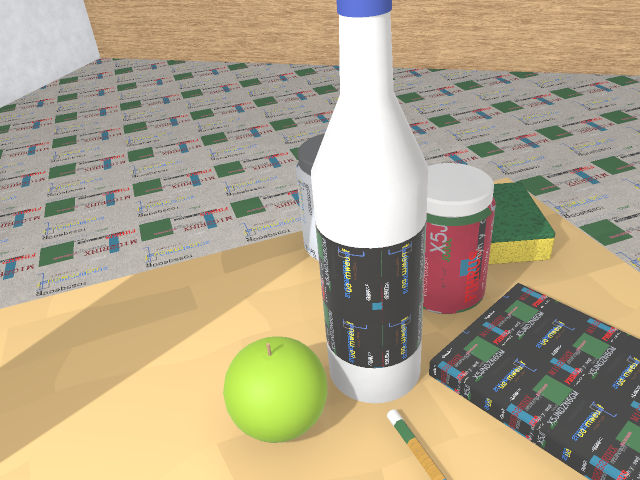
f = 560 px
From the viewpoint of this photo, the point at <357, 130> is 32.6 cm away.
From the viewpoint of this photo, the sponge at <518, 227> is 56.1 cm away.
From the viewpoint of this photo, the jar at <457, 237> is 45.8 cm away.
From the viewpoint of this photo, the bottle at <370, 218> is 34.0 cm away.
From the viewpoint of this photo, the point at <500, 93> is 270.7 cm away.
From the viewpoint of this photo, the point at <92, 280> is 171.7 cm away.
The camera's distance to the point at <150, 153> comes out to 244.4 cm.
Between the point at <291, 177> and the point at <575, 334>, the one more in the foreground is the point at <575, 334>.
